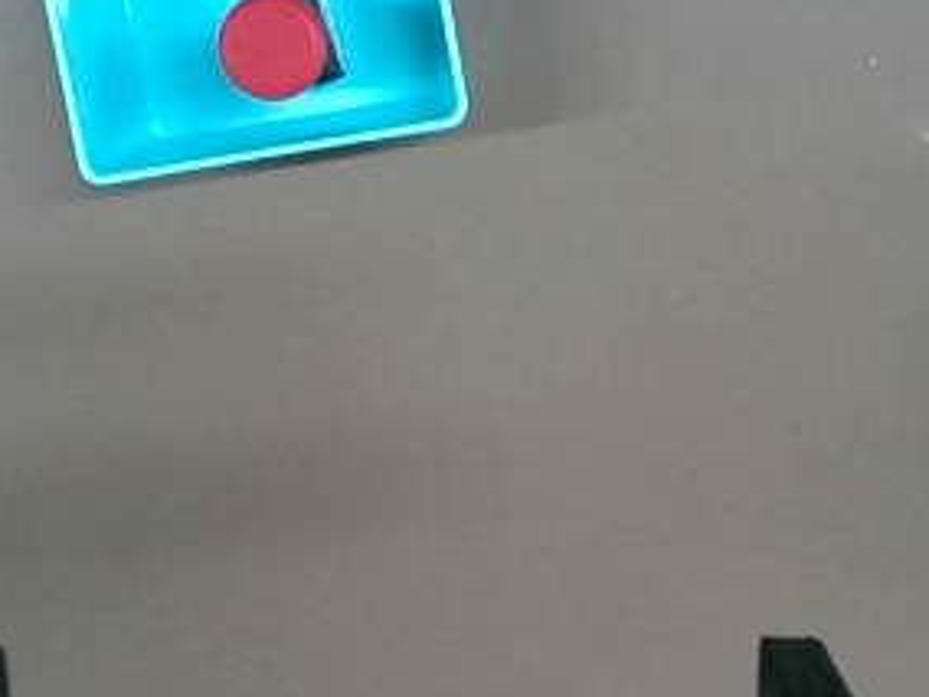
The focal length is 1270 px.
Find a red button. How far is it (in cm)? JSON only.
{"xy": [276, 40], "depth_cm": 44.6}
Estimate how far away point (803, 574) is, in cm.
55.4
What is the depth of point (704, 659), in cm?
56.0
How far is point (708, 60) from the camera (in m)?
0.525
